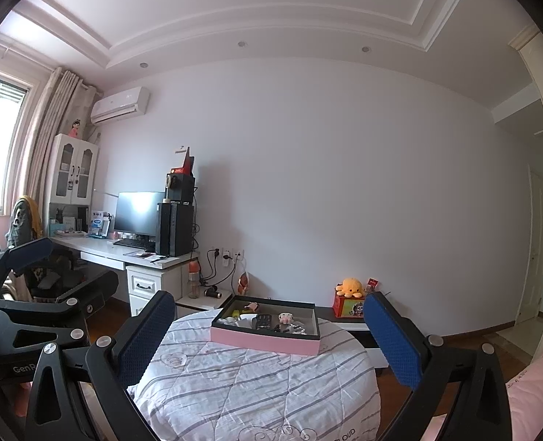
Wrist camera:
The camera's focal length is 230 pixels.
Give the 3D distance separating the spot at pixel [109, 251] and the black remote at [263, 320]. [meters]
About 1.361 meters
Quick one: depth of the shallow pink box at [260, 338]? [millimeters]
About 494 millimeters
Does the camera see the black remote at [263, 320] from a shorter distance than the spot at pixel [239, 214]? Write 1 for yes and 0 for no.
1
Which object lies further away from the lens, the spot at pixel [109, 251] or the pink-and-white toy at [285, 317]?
The spot at pixel [109, 251]
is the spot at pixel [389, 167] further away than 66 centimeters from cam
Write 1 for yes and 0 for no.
1
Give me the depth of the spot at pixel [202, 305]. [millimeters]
About 1348 millimeters
